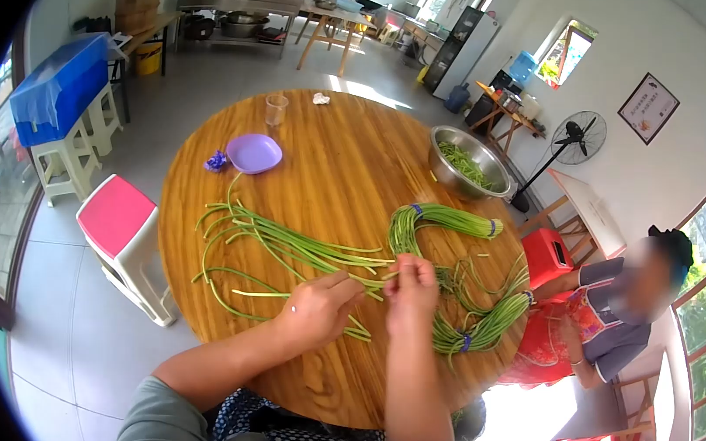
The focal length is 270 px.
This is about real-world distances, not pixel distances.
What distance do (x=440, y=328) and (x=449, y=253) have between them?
235 millimetres

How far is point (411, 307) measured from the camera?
345mm

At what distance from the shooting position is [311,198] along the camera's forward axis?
0.612m

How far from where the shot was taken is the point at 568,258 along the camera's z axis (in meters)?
1.274

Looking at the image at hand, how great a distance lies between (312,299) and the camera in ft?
1.027

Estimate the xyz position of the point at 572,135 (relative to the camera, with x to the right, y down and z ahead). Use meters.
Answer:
(2.274, -0.914, 2.025)

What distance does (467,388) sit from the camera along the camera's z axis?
42.7cm

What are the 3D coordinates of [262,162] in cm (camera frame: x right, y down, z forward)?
(-21.8, -13.8, 60.7)

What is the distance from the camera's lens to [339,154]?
747 millimetres

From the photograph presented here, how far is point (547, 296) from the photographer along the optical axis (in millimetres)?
834

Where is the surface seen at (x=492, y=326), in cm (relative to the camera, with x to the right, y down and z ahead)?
(30.6, 23.9, 50.9)

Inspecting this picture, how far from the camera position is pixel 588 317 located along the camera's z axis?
0.608 metres

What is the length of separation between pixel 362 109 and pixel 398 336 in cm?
84.6

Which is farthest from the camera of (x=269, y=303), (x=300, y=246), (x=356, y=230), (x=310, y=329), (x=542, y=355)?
(x=542, y=355)

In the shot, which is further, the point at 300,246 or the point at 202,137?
the point at 202,137

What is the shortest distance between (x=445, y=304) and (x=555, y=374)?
63.5 centimetres

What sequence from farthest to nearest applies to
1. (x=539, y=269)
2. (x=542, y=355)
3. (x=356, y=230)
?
(x=539, y=269), (x=542, y=355), (x=356, y=230)

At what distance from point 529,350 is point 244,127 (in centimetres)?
121.8

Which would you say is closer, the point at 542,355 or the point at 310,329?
the point at 310,329

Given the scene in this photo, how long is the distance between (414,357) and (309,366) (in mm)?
177

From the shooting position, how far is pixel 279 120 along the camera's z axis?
2.480ft

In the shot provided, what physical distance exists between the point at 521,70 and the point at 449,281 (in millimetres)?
3824

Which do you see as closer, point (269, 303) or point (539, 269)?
point (269, 303)
